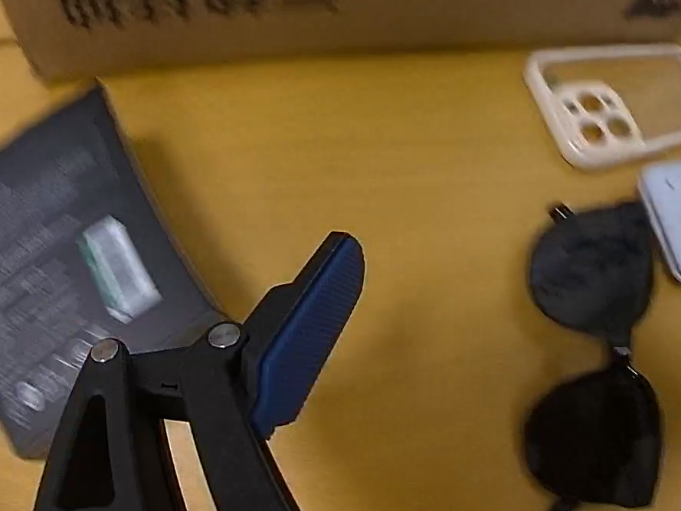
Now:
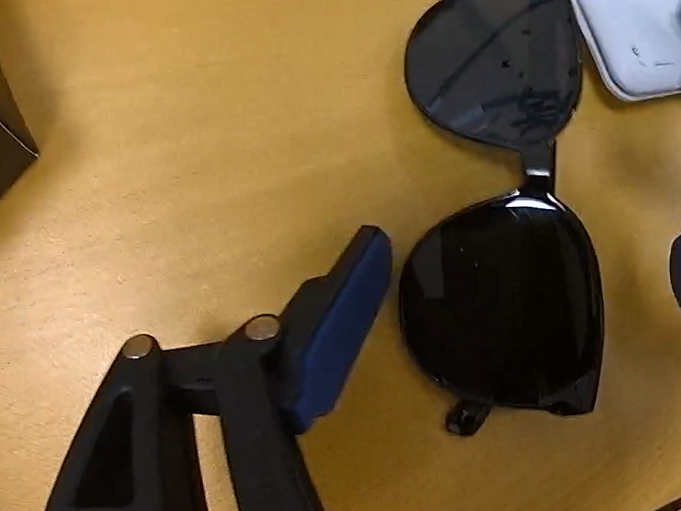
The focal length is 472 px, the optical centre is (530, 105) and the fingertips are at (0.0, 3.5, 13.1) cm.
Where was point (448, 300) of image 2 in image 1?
[556, 436]
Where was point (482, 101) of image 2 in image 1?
[583, 302]
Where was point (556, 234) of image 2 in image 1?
[632, 389]
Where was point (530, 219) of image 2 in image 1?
[614, 380]
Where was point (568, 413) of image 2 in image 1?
[635, 506]
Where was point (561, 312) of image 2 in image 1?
[637, 442]
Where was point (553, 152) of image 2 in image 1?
[631, 336]
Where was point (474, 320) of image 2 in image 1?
[576, 450]
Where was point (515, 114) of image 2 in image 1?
[605, 310]
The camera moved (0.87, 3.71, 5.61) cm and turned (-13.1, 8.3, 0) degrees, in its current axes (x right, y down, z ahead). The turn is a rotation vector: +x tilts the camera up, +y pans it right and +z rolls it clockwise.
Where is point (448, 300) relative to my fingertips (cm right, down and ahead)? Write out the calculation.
Match in image 1: (556, 436)
Lens distortion: too large to triangulate
Depth: about 11.3 cm
Right of the camera: about -2.1 cm
Down from the camera: about 5.0 cm
Offset = (right, down, depth) - fingertips = (-2.1, 5.0, 11.3) - (0.0, 3.5, 13.1) = (-2.1, 1.5, -1.8) cm
Between the fingers? maybe
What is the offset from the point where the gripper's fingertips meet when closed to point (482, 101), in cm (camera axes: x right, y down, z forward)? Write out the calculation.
Match in image 1: (583, 302)
Lens distortion: too large to triangulate
Depth: about 14.1 cm
Right of the camera = (x - centre x) * depth / focal length = (482 - 530) * 14.1 / 472 = -1.4 cm
Down from the camera = (y - centre y) * depth / focal length = (101 - 105) * 14.1 / 472 = -0.1 cm
Offset = (right, down, depth) - fingertips = (-1.4, -0.1, 14.1) - (0.0, 3.5, 13.1) = (-1.4, -3.6, 1.0) cm
Between the fingers? no
